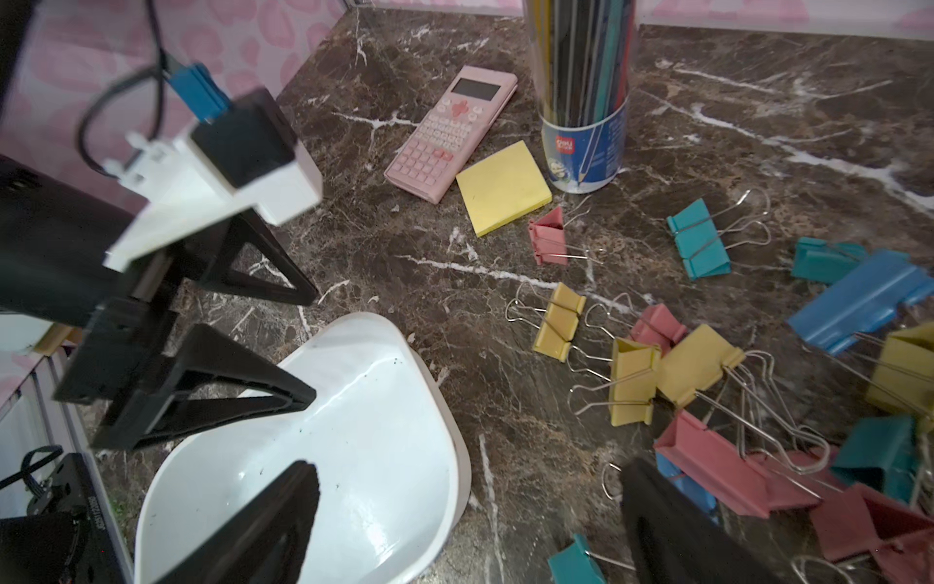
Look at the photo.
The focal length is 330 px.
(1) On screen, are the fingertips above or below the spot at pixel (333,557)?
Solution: above
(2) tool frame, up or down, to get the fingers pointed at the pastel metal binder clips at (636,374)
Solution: down
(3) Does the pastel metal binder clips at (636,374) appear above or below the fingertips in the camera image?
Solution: above
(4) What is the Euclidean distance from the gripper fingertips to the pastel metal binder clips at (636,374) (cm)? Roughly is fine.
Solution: 15
